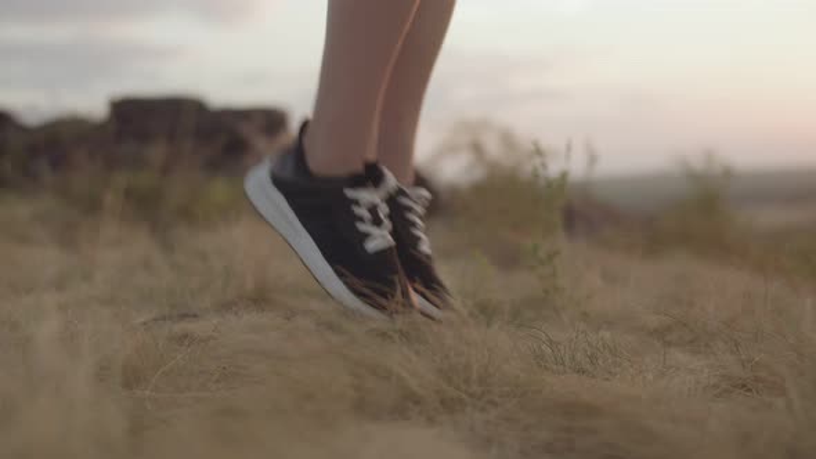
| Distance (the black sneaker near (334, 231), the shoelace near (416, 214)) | 0.12 m. |
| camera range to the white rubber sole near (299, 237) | 1.22 m. |
